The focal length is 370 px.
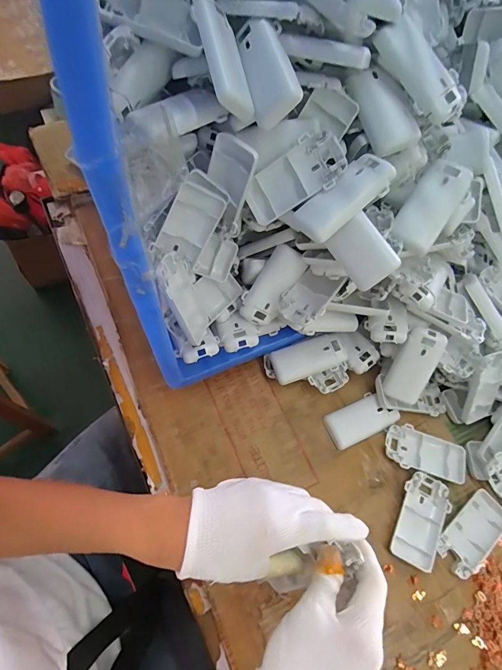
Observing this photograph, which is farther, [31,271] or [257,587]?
[31,271]

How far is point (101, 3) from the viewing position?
0.28 meters

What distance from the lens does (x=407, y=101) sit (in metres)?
0.33

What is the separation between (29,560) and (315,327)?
392 mm

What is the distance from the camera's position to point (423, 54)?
0.31 meters

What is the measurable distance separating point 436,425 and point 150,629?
42.9 centimetres

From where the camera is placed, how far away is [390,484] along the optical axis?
0.43m

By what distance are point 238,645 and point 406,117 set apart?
521 mm

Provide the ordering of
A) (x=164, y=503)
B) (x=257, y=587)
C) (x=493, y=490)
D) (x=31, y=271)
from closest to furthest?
(x=164, y=503)
(x=257, y=587)
(x=493, y=490)
(x=31, y=271)

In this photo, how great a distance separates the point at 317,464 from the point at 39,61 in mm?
903

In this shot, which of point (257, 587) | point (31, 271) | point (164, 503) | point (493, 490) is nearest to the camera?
point (164, 503)

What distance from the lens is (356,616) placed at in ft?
0.89

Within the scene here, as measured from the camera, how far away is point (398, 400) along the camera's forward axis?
45.4cm

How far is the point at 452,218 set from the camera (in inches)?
14.33

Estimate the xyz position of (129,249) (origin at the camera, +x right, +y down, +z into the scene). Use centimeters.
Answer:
(-7.6, -5.4, 23.2)

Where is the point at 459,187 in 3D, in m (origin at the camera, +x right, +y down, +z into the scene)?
(0.199, -0.141, 0.354)

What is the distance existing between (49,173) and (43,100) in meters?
0.18

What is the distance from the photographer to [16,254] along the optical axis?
111.4 cm

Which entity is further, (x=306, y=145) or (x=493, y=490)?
(x=493, y=490)

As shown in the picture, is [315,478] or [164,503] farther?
[315,478]

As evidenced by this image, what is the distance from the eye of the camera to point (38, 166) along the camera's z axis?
3.523 feet

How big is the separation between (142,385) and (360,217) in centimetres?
31.6

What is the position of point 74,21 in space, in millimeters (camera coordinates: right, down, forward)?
(-66, -117, 138)
